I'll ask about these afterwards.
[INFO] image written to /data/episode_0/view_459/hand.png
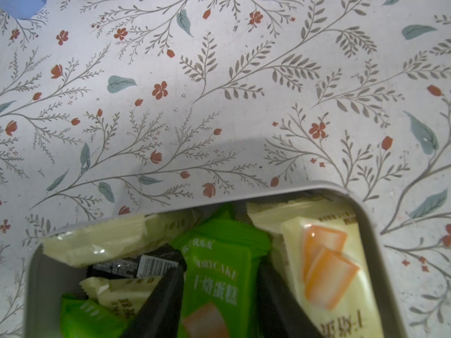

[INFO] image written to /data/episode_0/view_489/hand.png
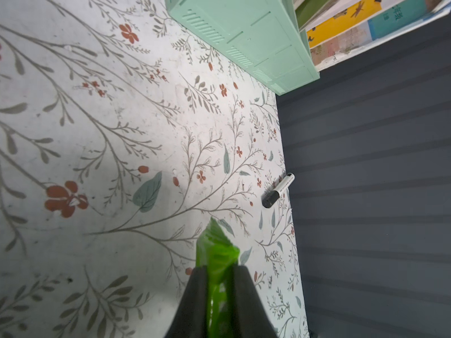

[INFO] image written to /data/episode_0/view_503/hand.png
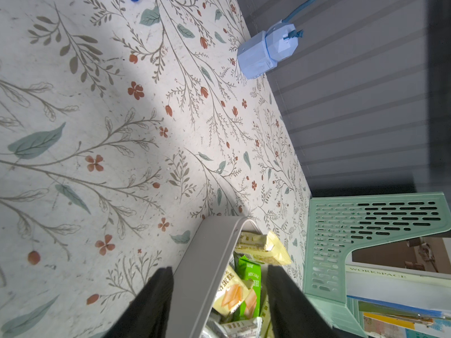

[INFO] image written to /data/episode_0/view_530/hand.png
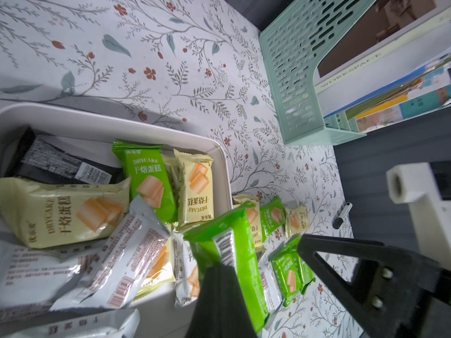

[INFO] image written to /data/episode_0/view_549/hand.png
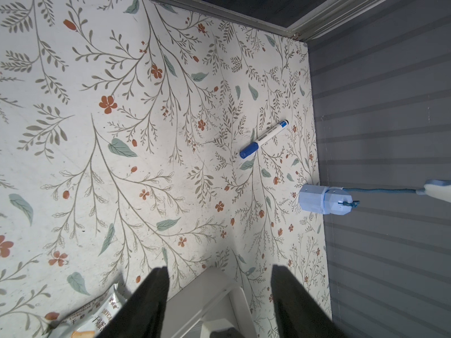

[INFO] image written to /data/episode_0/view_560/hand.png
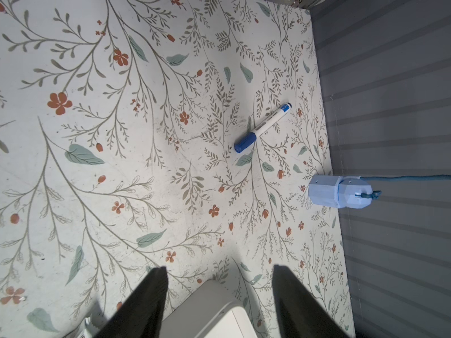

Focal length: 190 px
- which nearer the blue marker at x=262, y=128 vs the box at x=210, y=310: box
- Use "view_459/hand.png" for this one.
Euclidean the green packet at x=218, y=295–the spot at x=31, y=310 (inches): 4.3
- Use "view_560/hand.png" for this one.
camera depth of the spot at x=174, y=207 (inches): 9.4
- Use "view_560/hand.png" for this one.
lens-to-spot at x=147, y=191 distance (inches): 8.6
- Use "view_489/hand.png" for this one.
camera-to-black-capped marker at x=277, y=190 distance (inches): 12.5
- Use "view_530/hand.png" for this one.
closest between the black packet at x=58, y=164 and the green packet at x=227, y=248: green packet
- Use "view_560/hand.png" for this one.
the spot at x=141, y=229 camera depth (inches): 8.5
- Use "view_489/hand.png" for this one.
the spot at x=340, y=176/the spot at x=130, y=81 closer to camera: spot at x=130, y=81
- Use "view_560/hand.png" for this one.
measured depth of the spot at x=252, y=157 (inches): 12.4
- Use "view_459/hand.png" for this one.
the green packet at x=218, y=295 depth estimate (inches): 3.2
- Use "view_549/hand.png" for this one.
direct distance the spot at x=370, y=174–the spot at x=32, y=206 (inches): 23.7
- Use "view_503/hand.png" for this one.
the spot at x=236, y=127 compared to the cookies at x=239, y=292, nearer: cookies at x=239, y=292
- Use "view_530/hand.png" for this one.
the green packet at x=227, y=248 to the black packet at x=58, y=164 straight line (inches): 6.2
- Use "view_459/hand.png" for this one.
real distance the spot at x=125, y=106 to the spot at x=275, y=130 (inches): 5.6
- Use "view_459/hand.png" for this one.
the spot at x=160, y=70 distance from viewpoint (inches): 7.1
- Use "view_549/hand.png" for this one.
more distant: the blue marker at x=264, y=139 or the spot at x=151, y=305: blue marker at x=264, y=139
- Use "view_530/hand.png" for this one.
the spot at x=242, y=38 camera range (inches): 16.4
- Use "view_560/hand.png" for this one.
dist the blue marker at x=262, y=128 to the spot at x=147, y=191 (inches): 7.6
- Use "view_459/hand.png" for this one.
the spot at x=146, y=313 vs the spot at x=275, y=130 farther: spot at x=275, y=130
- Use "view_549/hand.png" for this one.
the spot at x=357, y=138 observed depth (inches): 18.5
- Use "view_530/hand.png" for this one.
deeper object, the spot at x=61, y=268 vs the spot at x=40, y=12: spot at x=40, y=12
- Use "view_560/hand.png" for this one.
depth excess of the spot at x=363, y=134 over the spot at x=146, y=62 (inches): 8.2
